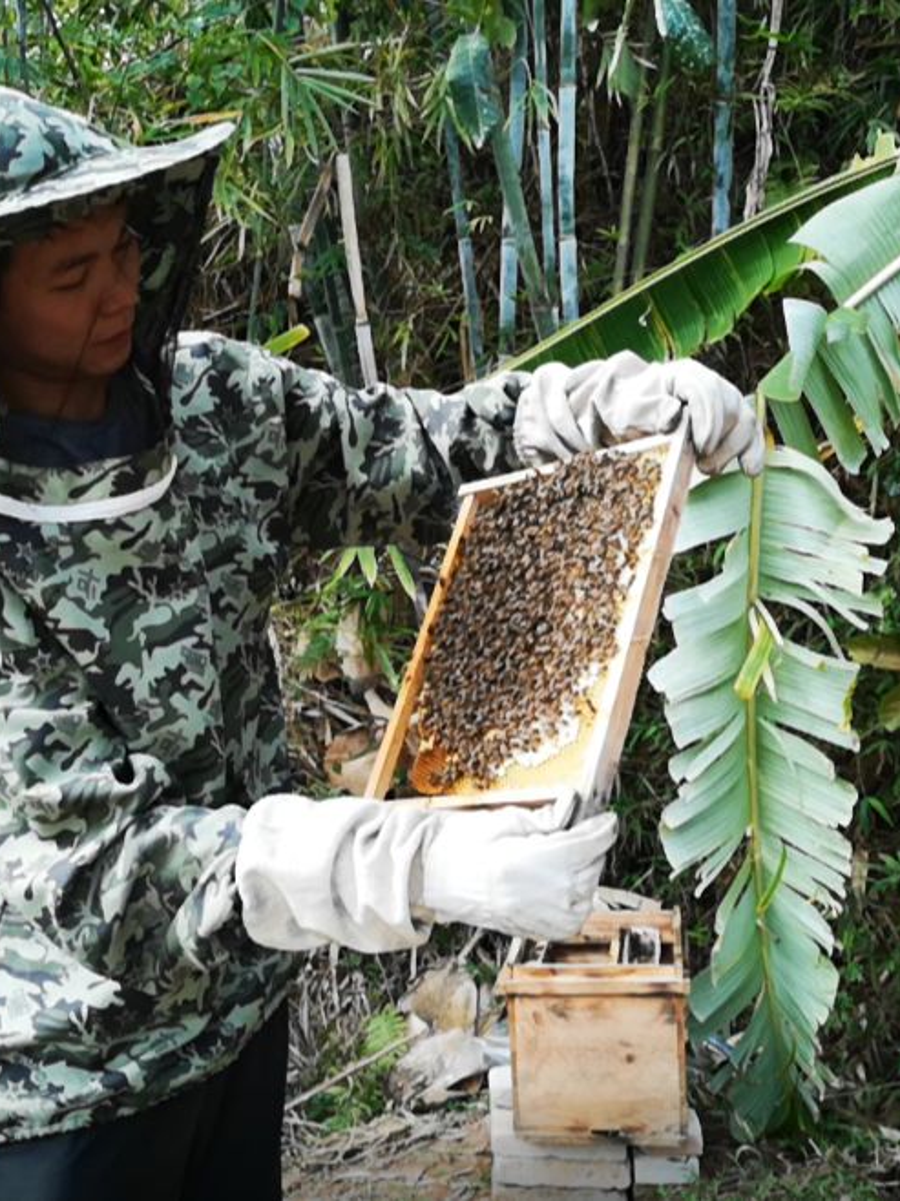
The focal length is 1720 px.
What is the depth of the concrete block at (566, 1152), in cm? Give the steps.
Endpoints: (488, 1121), (625, 1160)
Real size ~ 32.8 cm
Apparent size = sqrt((625 - 488)**2 + (1160 - 1121)**2) = 142 px
Depth = focal length * real size / apparent size = 1720 * 32.8 / 142 = 397.3 cm
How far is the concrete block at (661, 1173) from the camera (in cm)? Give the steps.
Endpoints: (631, 1175), (700, 1175)
Real size ~ 15.6 cm
Apparent size = 700 - 631 = 69 px
Depth = focal length * real size / apparent size = 1720 * 15.6 / 69 = 388.9 cm
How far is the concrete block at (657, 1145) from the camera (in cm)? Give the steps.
Endpoints: (632, 1140), (703, 1140)
Real size ~ 16.0 cm
Apparent size = 703 - 632 = 71 px
Depth = focal length * real size / apparent size = 1720 * 16.0 / 71 = 387.6 cm
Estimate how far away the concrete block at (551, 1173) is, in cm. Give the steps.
Endpoints: (490, 1173), (627, 1177)
Real size ~ 31.1 cm
Apparent size = sqrt((627 - 490)**2 + (1177 - 1173)**2) = 137 px
Depth = focal length * real size / apparent size = 1720 * 31.1 / 137 = 390.5 cm
